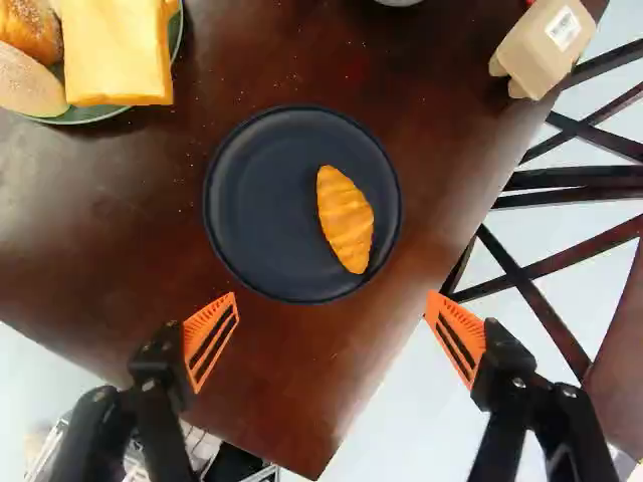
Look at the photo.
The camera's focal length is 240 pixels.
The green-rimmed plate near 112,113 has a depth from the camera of 27.1 cm.
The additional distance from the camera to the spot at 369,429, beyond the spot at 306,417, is 81.1 cm.
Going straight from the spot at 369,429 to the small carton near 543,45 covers 142.7 cm.
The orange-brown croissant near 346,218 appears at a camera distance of 29.0 cm.
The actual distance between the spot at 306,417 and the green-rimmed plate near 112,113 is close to 46.2 cm.
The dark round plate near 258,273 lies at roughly 31.6 cm from the camera.
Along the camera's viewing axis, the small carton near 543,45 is 29.6 cm out.
